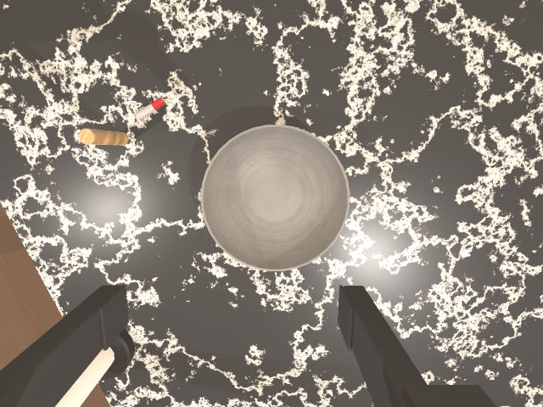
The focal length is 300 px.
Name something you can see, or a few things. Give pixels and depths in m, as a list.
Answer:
- battery (150,108): 0.413 m
- cylinder (103,137): 0.365 m
- bowl (275,197): 0.440 m

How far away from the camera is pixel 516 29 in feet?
1.318

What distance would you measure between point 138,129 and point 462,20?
464 millimetres

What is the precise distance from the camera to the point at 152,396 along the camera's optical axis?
50.5 cm

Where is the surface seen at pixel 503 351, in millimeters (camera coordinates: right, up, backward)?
(375, -239, -487)

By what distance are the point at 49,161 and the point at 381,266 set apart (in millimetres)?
516

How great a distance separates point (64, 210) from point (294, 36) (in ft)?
1.362

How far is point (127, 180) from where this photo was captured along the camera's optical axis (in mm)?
441

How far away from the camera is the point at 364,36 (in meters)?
0.404

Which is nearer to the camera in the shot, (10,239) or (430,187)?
(430,187)

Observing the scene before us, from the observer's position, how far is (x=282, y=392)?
0.503 m

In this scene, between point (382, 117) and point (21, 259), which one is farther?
point (21, 259)

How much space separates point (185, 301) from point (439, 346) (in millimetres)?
413

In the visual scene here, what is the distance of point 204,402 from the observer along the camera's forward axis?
19.96 inches

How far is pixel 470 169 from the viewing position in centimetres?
43.5

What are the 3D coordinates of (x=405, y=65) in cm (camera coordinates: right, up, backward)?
(18.3, 18.8, -41.1)

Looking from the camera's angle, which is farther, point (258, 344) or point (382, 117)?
point (258, 344)

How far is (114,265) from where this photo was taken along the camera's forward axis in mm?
464
